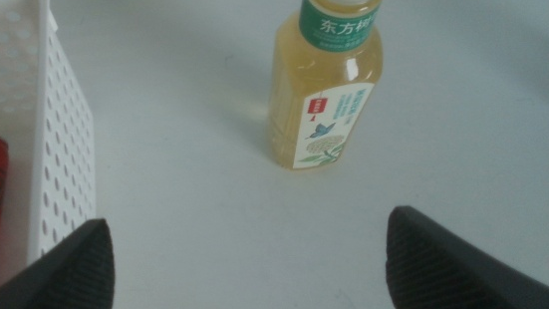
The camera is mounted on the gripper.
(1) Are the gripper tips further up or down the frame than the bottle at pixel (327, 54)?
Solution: down
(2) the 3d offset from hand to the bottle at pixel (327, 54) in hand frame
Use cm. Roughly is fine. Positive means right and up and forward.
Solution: (4, 2, 14)
